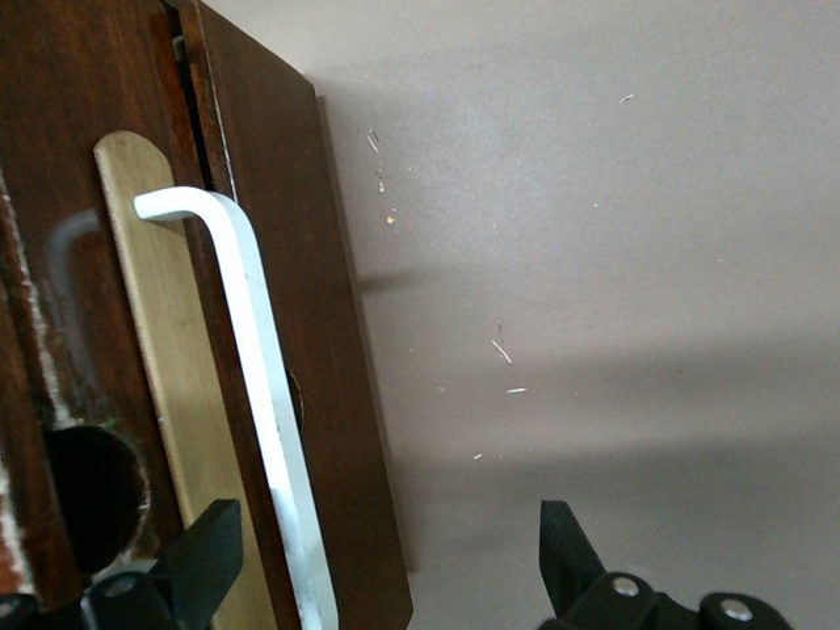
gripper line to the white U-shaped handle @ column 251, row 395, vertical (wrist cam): up 4 centimeters
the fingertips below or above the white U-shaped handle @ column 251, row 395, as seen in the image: below
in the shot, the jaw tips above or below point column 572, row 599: above
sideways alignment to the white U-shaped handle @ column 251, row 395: left 4 centimeters
